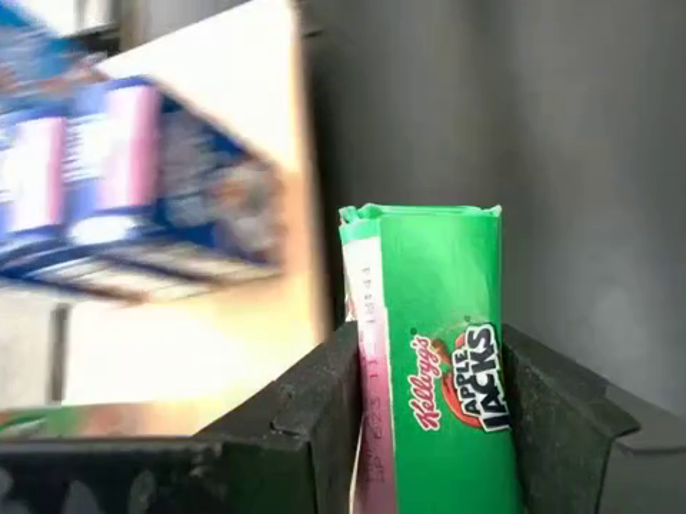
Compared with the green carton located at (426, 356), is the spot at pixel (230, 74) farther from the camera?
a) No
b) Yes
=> b
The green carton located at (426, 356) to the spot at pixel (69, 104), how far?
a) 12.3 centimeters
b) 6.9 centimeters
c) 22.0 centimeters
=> c
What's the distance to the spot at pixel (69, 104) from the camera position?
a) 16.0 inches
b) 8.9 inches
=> b
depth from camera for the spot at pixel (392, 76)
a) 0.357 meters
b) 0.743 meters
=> a
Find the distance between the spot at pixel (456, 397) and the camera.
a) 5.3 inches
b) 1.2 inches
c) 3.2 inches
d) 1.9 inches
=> c
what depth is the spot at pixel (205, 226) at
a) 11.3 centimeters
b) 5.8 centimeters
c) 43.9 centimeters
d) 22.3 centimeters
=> d
